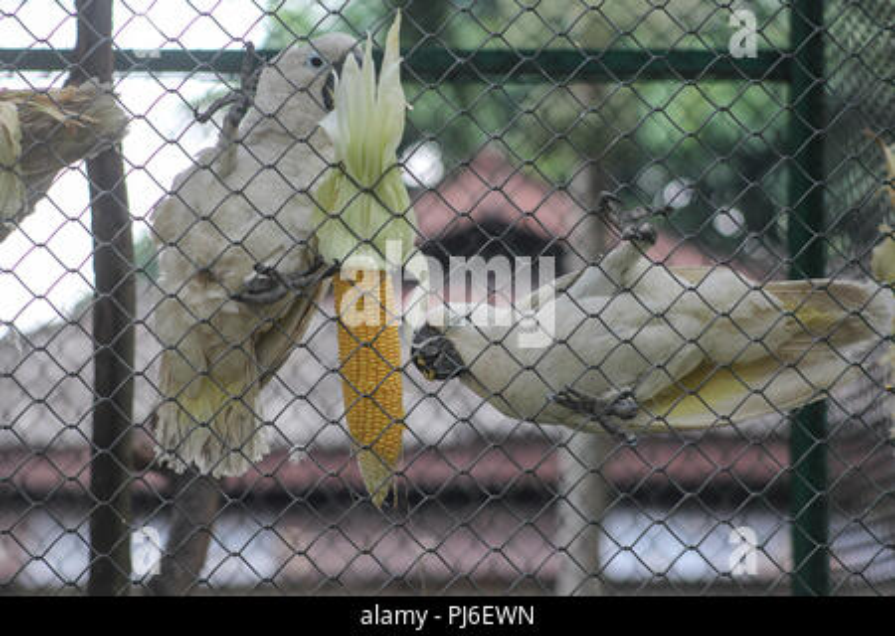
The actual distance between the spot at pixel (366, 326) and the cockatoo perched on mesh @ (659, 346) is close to 20 centimetres.
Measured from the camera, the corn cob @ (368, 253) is 113 centimetres away.
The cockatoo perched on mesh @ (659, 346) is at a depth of 115 centimetres.
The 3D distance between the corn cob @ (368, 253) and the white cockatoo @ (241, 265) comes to 11 centimetres.
